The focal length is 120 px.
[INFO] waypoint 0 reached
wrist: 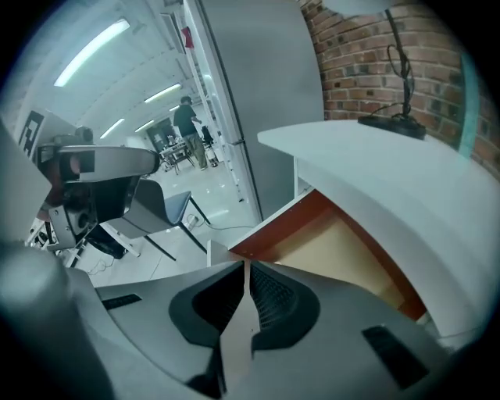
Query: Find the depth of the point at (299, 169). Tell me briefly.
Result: The camera is 20.4 cm from the point at (299, 169).
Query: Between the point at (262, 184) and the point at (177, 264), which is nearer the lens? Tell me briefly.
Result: The point at (262, 184) is the nearer one.
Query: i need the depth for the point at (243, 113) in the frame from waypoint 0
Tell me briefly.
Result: Roughly 42.2 cm.
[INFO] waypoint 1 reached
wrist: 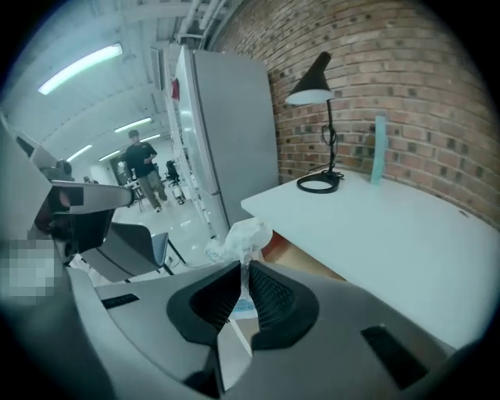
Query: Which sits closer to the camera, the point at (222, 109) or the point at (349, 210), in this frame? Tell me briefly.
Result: The point at (349, 210) is nearer the lens.
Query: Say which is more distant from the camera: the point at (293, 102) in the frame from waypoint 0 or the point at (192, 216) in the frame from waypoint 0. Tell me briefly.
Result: The point at (192, 216) in the frame from waypoint 0, by depth.
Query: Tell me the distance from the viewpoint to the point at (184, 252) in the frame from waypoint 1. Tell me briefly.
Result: Maybe 120.9 cm.
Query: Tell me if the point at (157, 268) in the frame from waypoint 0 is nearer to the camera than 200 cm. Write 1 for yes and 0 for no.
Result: 1
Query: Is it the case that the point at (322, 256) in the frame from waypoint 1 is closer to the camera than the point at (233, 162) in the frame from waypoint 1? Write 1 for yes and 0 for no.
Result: 1
